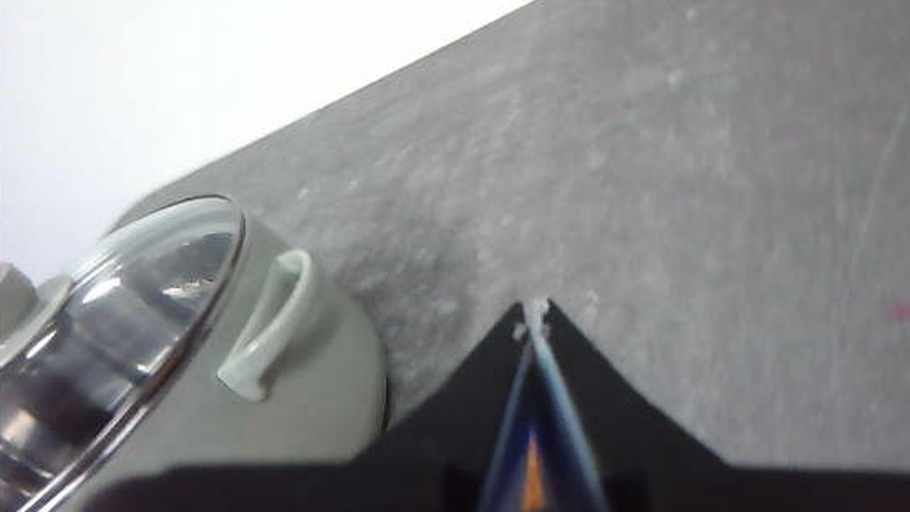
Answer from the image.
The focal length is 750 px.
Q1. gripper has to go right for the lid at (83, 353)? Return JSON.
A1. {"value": false}

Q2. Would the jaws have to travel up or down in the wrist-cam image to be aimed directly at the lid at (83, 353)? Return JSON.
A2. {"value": "down"}

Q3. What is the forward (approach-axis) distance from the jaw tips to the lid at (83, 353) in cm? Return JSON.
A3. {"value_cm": 27.8}

